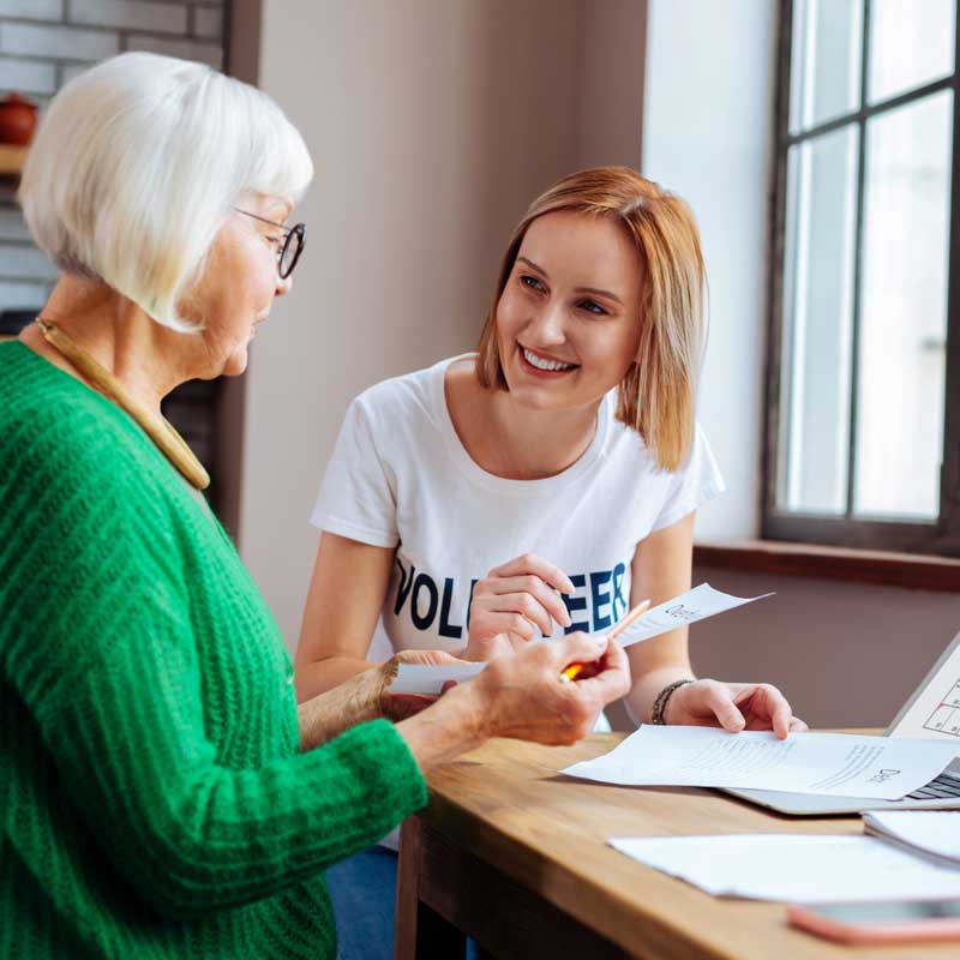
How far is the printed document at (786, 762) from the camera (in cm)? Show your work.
Edges: (595, 757), (938, 774)
Actual span: about 31.5 cm
Span in pixels = sqrt((938 - 595)^2 + (774 - 757)^2) = 343 px
Focal length: about 1270 px
Depth = focal length * actual span / span in pixels = 1270 * 31.5 / 343 = 116.6 cm
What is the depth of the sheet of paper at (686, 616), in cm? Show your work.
Edges: (621, 646), (769, 593)
Actual span: about 14.4 cm
Span in pixels = sqrt((769 - 621)^2 + (646 - 593)^2) = 157 px
Depth = focal length * actual span / span in pixels = 1270 * 14.4 / 157 = 116.5 cm
